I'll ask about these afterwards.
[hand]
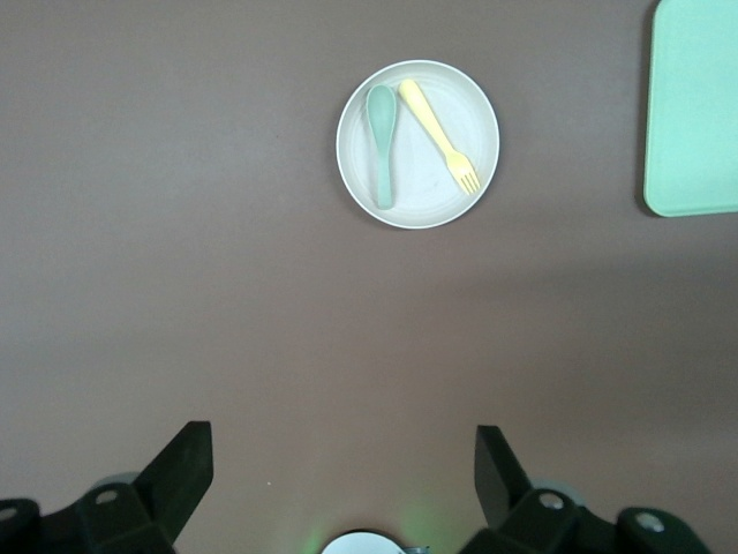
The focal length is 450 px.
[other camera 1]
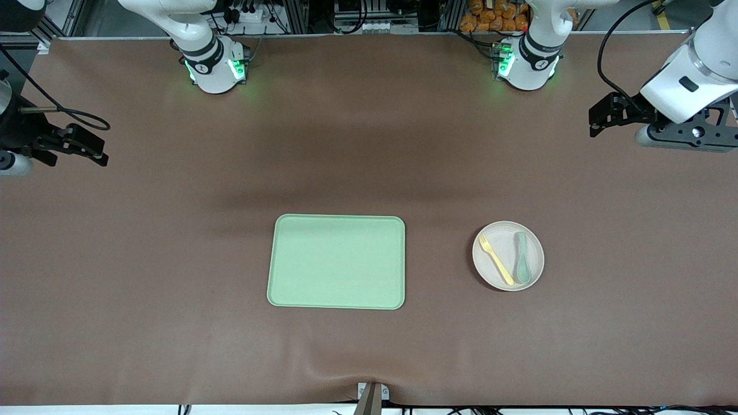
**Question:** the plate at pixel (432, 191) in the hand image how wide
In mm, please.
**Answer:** approximately 202 millimeters

